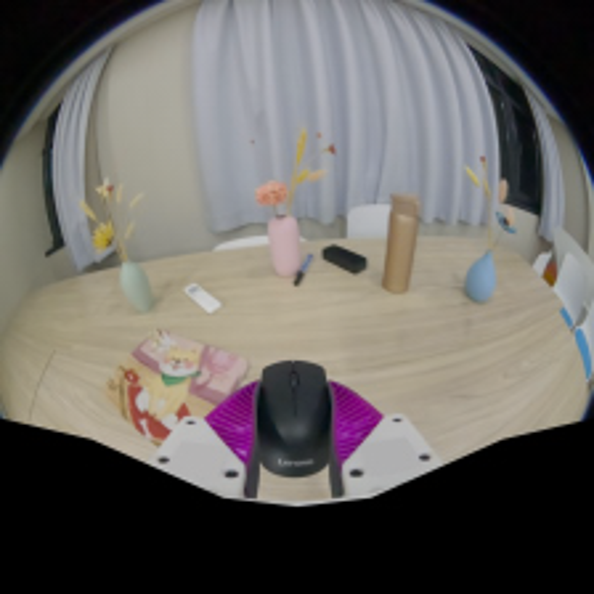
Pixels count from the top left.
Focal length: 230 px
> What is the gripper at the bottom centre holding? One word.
Mouse
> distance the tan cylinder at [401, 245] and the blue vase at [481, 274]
~21 cm
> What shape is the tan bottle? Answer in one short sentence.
It is a tall, upright cylinder.
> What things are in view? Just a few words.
Table, mouse, three vases with flowers, tan bottle, pen, black case, white remote-like object, curtains, chairs
